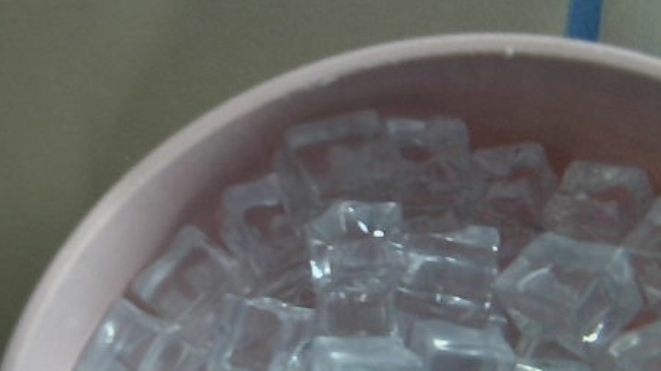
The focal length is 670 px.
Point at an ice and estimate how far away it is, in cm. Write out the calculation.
Location: (598, 202)
Opposite edges: (593, 239), (603, 164)
Size in the image = √((603 − 593)² + (239 − 164)²) = 76 px
Actual size ≈ 1.9 cm
Distance from the camera = focal length × actual size / size in the image = 670 × 1.9 / 76 = 16.8 cm
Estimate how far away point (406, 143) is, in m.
0.165
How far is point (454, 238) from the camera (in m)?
0.171
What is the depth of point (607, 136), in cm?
15.6
